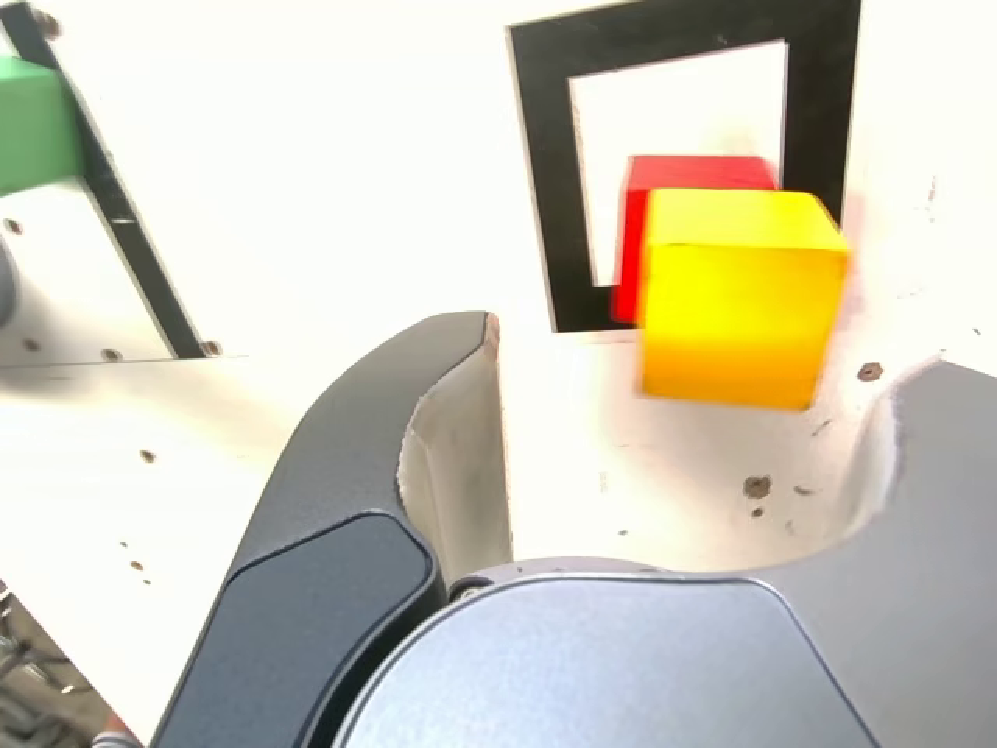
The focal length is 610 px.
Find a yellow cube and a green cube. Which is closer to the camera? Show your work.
Yellow cube: pixel (732, 298), depth ≈ 12.6 cm
Green cube: pixel (31, 127), depth ≈ 22.5 cm
Comparison: 12.6 < 22.5
Answer: yellow cube
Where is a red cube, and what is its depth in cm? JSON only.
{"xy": [686, 175], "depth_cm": 17.2}
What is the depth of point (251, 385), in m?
0.29
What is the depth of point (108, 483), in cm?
36.8
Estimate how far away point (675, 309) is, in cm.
13.0
